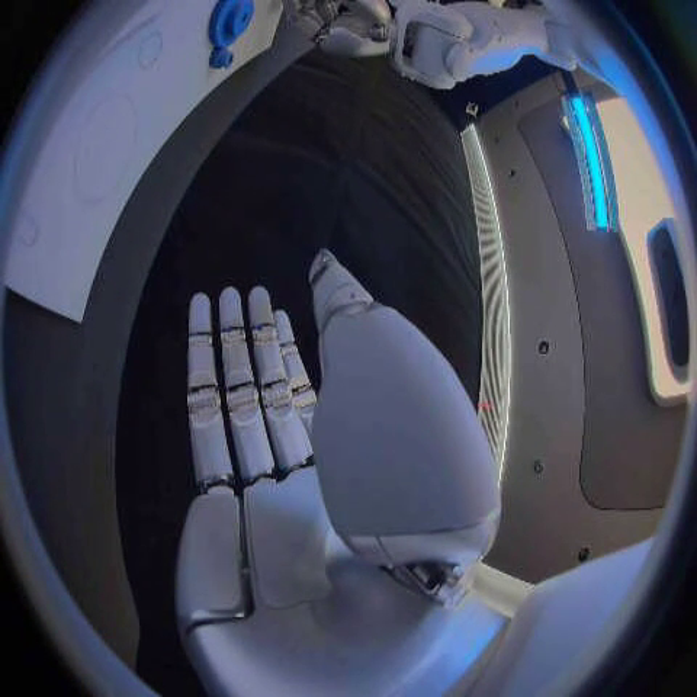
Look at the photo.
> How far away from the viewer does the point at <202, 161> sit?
Estimated at 0.192 m.
